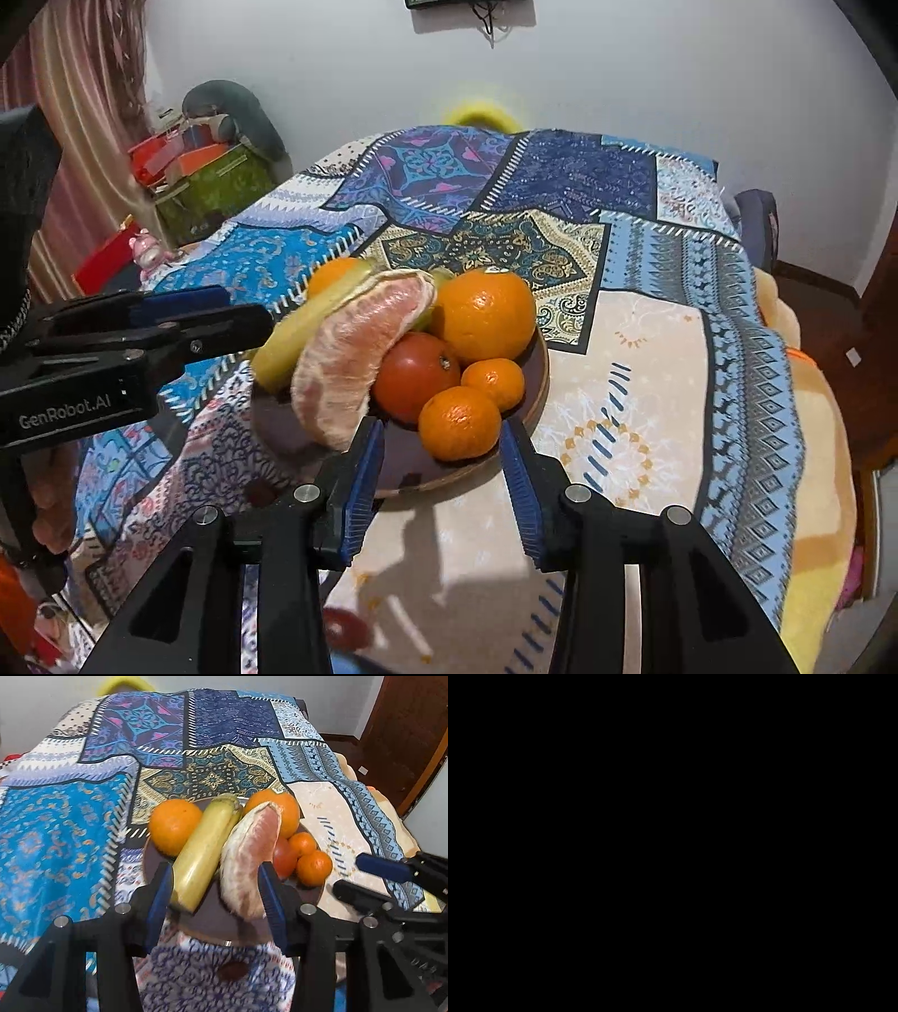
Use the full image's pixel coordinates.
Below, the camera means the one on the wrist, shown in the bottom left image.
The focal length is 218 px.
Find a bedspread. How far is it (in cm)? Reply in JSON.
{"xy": [38, 838], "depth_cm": 19.0}
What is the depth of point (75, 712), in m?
0.358
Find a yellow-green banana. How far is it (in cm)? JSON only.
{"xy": [203, 852], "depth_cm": 17.5}
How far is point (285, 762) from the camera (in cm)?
39.5
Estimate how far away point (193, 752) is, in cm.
38.4
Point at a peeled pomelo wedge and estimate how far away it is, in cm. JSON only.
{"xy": [249, 856], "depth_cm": 17.0}
